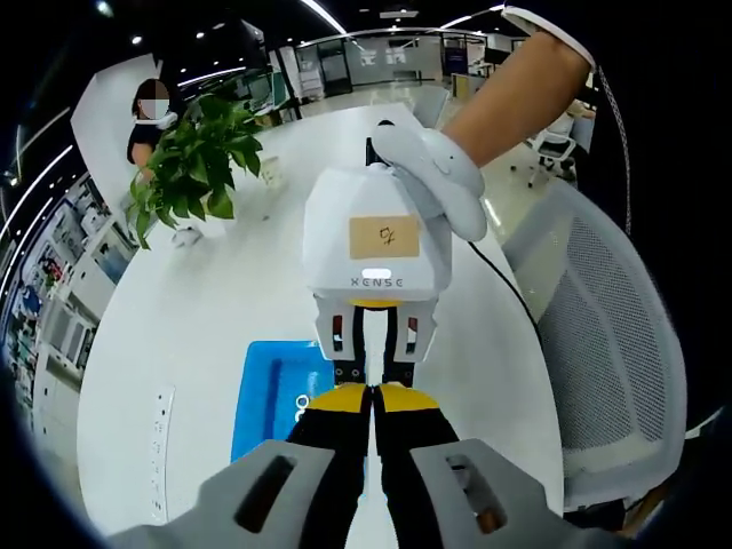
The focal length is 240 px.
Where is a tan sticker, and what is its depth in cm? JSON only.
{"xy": [378, 237], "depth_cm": 8.9}
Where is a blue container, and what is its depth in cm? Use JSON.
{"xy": [286, 374], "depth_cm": 28.6}
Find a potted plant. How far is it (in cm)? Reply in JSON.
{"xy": [189, 165], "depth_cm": 31.5}
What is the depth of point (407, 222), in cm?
8.8
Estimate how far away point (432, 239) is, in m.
0.095
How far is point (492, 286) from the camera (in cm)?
32.9
